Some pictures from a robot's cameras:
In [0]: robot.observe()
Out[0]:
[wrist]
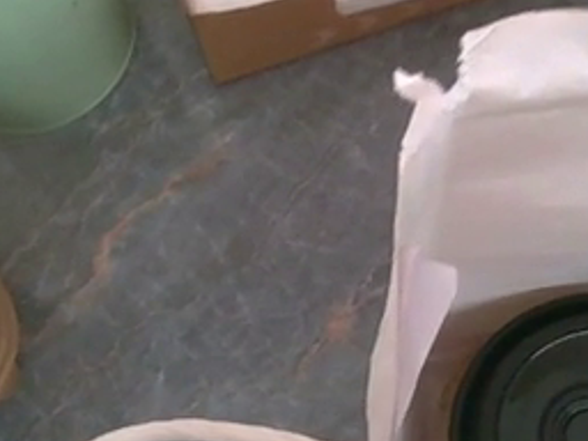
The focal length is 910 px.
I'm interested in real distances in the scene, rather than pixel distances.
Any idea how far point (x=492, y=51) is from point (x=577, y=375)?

approximately 14cm

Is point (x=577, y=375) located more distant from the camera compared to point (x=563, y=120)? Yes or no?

yes

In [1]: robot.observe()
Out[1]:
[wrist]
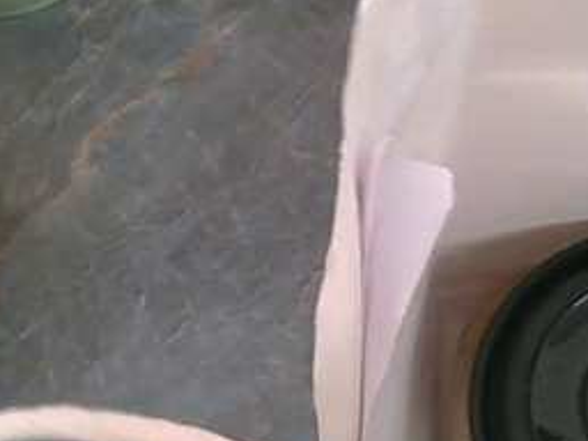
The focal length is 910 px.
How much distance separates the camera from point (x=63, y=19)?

approximately 39cm

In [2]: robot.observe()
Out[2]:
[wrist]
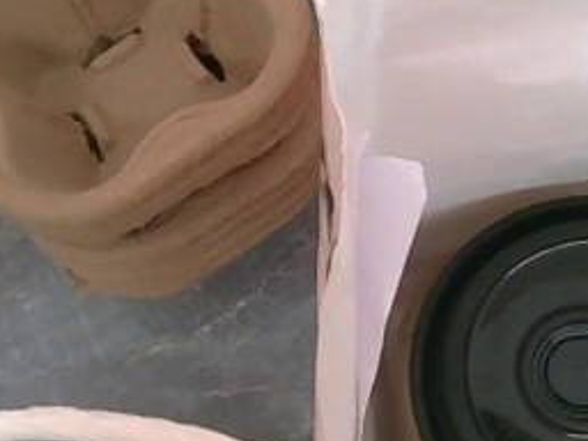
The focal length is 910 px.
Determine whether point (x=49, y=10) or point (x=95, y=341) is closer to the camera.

point (x=49, y=10)

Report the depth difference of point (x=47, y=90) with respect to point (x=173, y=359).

approximately -5cm

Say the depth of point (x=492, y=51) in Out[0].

approximately 14cm

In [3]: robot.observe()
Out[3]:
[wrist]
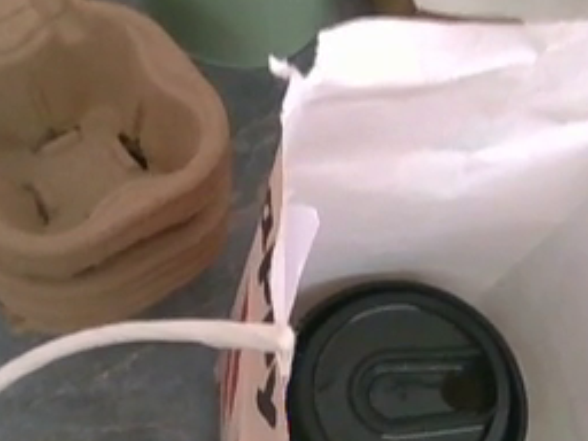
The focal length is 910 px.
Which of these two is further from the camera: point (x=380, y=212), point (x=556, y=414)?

point (x=556, y=414)

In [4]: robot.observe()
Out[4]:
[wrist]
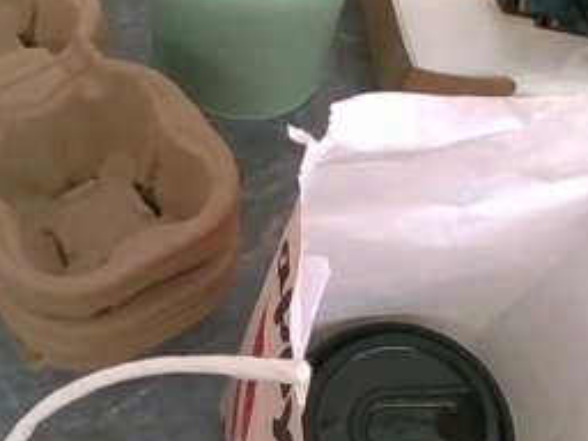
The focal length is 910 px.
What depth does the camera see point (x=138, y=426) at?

approximately 43cm

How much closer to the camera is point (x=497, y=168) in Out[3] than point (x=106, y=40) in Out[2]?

4cm

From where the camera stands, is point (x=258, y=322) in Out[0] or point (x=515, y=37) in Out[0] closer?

point (x=515, y=37) in Out[0]

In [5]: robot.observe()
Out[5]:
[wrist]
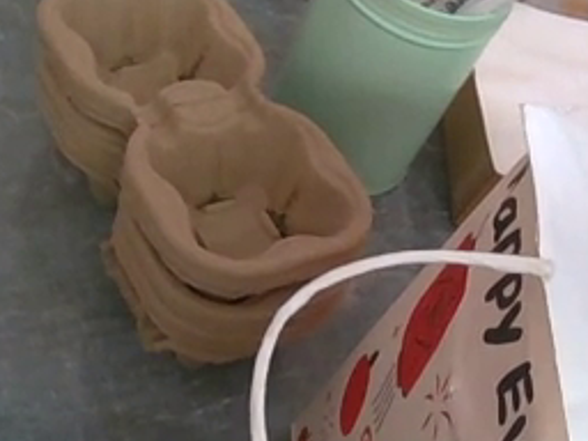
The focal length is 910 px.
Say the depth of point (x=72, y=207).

approximately 52cm

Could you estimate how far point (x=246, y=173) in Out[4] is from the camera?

approximately 51cm

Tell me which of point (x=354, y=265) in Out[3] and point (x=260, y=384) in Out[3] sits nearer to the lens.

point (x=260, y=384) in Out[3]

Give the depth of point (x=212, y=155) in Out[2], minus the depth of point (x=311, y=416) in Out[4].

-7cm

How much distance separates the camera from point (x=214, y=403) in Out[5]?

approximately 48cm

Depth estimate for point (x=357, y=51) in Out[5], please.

approximately 50cm

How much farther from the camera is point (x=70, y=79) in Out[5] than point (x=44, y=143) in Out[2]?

18cm

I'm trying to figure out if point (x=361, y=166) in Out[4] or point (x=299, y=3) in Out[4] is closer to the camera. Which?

point (x=361, y=166) in Out[4]

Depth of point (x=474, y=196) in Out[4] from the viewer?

approximately 26cm

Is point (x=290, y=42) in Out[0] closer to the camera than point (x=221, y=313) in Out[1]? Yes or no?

no

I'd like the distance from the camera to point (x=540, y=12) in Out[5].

approximately 70cm

